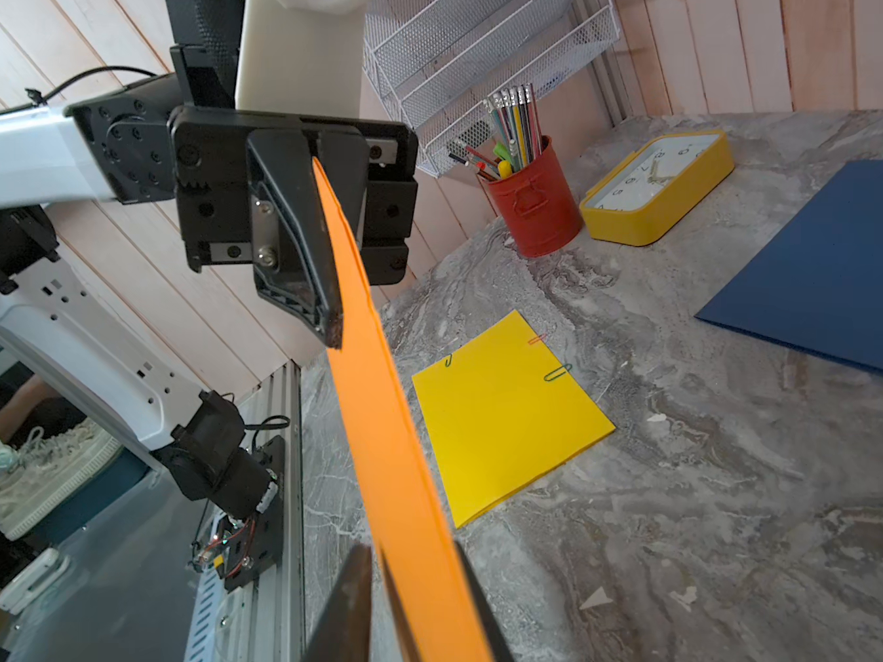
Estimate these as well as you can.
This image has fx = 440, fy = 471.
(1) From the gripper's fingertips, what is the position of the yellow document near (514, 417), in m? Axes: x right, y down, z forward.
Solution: (0.100, 0.038, 0.322)
